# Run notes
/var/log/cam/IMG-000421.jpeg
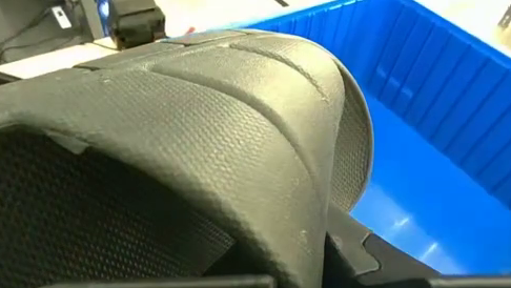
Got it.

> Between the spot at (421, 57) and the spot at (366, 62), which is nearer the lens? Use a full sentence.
In this photo, of the spot at (366, 62) and the spot at (421, 57), the one closer to the camera is the spot at (421, 57).
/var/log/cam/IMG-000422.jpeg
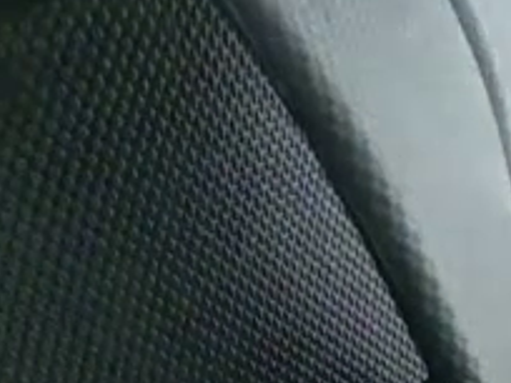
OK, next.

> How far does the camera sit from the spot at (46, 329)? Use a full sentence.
Judging by eye, the spot at (46, 329) is 10.2 centimeters from the camera.
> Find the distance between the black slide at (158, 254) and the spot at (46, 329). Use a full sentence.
The direct distance between the black slide at (158, 254) and the spot at (46, 329) works out to 1.5 centimeters.
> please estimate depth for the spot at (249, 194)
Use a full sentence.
From the lens, the spot at (249, 194) is about 10.3 centimeters away.
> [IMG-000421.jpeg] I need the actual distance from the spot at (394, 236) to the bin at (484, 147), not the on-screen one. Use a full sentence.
The segment joining the spot at (394, 236) and the bin at (484, 147) has a length of 20.0 centimeters.
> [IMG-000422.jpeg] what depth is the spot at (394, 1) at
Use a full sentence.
The z-distance from the camera to the spot at (394, 1) is 8.1 centimeters.
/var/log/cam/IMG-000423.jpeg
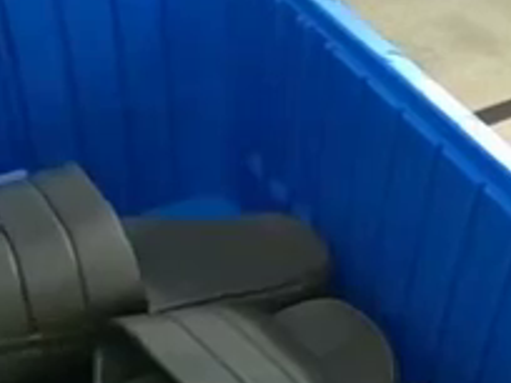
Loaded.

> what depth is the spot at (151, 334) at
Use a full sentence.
Measured from the camera, the spot at (151, 334) is 36.6 centimeters away.
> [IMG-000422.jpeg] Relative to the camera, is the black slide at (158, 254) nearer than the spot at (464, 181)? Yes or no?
No
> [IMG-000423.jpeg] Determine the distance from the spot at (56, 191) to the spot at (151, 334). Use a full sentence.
The 3D distance between the spot at (56, 191) and the spot at (151, 334) comes to 8.8 centimeters.
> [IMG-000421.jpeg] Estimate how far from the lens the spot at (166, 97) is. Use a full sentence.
Measured from the camera, the spot at (166, 97) is 7.5 centimeters away.
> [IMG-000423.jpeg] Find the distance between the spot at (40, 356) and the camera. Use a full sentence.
The distance between the camera and the spot at (40, 356) comes out to 38.5 centimeters.
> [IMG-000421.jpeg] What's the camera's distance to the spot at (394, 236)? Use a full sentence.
Seen from the camera, the spot at (394, 236) lies at a depth of 47.4 centimeters.
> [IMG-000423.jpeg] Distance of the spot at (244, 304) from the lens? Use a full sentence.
From the lens, the spot at (244, 304) is about 41.7 centimeters away.
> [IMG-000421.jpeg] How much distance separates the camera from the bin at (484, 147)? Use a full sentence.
The distance from the camera to the bin at (484, 147) is 50.4 centimeters.
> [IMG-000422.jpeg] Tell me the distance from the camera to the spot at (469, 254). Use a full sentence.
The photo places the spot at (469, 254) at a depth of 7.6 centimeters.
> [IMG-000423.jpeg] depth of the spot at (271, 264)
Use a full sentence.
Measured from the camera, the spot at (271, 264) is 44.8 centimeters away.
